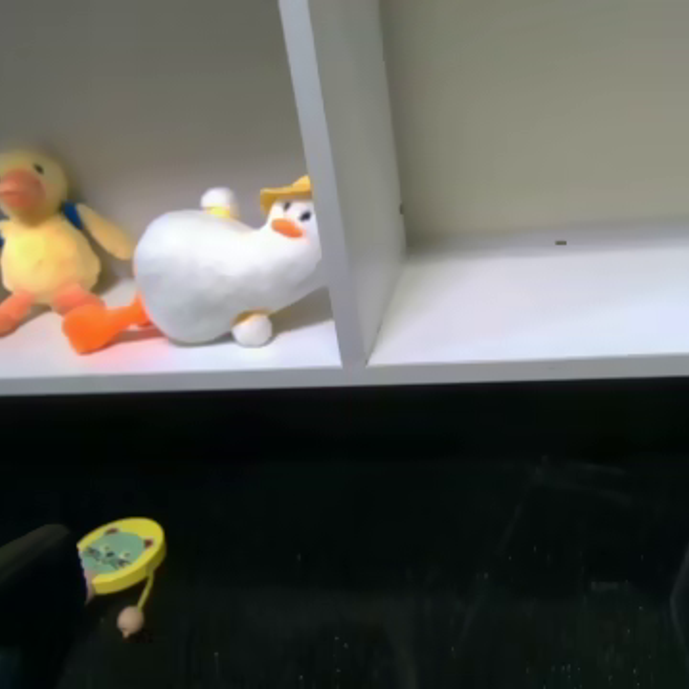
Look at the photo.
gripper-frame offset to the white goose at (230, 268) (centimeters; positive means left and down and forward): 8.8, 5.1, 25.4
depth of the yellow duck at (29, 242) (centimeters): 41.8
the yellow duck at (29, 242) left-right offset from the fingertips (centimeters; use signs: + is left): 24.1
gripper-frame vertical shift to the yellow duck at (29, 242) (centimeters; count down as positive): 6.0
